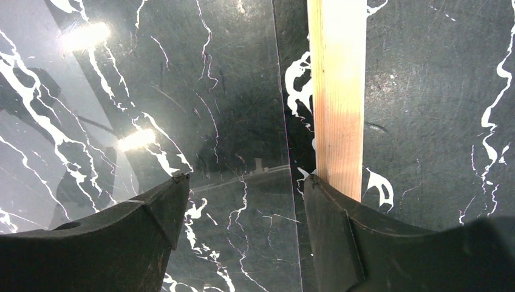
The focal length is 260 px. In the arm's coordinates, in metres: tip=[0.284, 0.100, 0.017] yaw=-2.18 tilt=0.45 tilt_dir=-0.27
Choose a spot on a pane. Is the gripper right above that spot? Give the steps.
Pane: at (140, 100)
Spot straight below the gripper: (246, 173)
Offset right in the picture ≈ -0.057 m
Offset up in the picture ≈ 0.042 m
Picture right, in the arm's axes = (cos(yaw), sin(yaw)) = (cos(-2.18), sin(-2.18)) = (-0.572, -0.820)
Picture up, in the arm's axes = (-sin(yaw), cos(yaw)) = (0.820, -0.572)
Move = offset right · picture right + offset up · picture up = -0.057 · (-0.572, -0.820) + 0.042 · (0.820, -0.572) = (0.067, 0.023) m
Goal = tip + move = (0.284, 0.100) + (0.067, 0.023) = (0.351, 0.123) m
Distance to move = √(0.067² + 0.023²) = 0.071 m
Lined up (within 0.02 m)? 0.071 ≥ 0.02, so no
